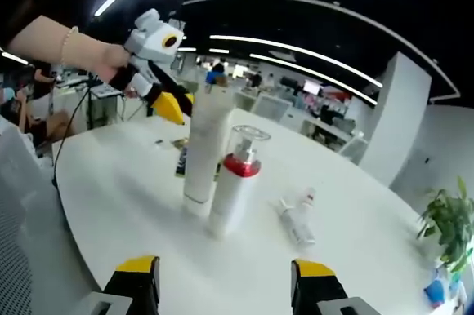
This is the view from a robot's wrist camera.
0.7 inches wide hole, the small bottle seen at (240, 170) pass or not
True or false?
False.
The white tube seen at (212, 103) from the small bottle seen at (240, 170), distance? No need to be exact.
3 inches.
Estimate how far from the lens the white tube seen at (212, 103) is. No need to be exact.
8 inches.
